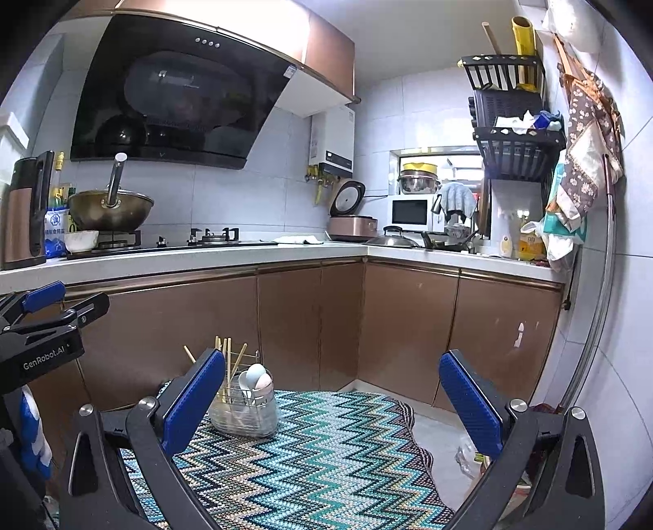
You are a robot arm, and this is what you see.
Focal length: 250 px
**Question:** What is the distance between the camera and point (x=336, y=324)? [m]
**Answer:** Somewhere near 1.075m.

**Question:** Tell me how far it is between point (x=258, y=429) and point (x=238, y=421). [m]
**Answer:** About 0.040m.

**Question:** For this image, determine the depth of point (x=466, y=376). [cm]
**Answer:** Depth: 9.0cm.

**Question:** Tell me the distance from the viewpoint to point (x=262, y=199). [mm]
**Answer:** 1329mm, roughly.

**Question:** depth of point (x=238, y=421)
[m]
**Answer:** It's roughly 0.398m from the lens.

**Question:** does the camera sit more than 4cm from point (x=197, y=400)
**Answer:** Yep

